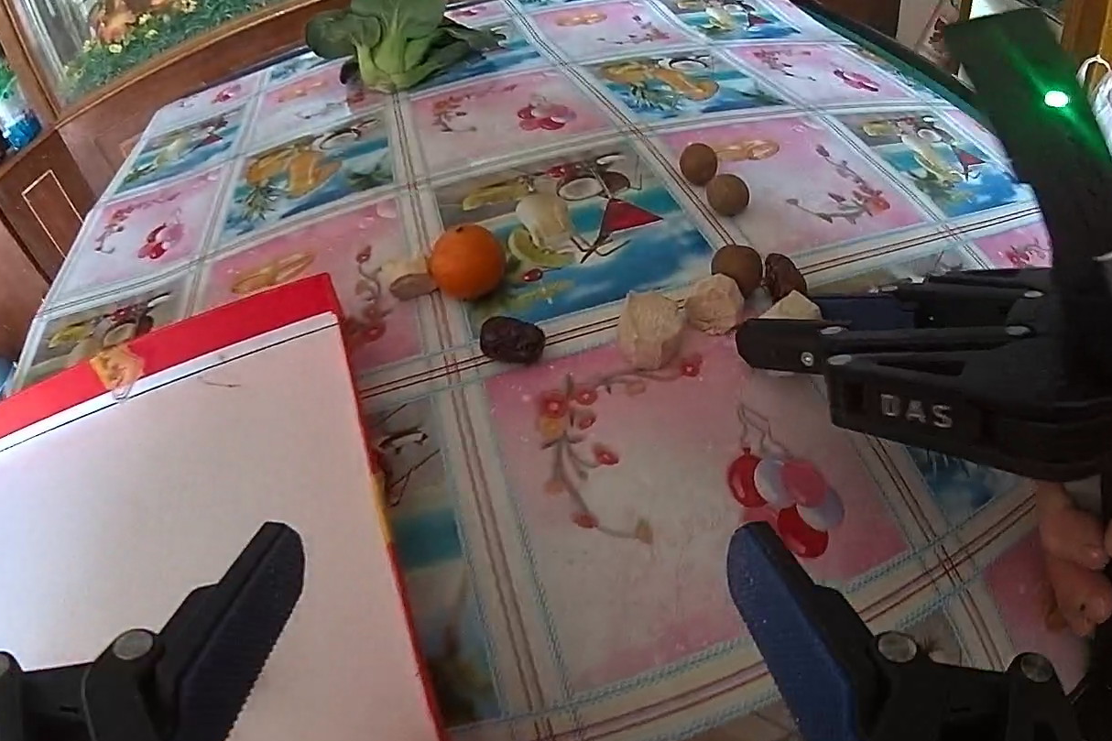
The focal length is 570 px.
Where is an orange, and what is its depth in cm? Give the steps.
Location: (465, 262)
Edges: (440, 289), (494, 235)
Span in the image = sqrt((494 - 440)^2 + (289 - 235)^2) = 76 px
Actual span ≈ 3.3 cm
Depth = focal length * actual span / span in the image = 570 * 3.3 / 76 = 24.8 cm
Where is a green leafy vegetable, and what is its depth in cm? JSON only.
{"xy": [394, 27], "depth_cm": 38.5}
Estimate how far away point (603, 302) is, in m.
0.24
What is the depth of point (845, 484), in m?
0.17
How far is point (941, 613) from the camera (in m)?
0.13
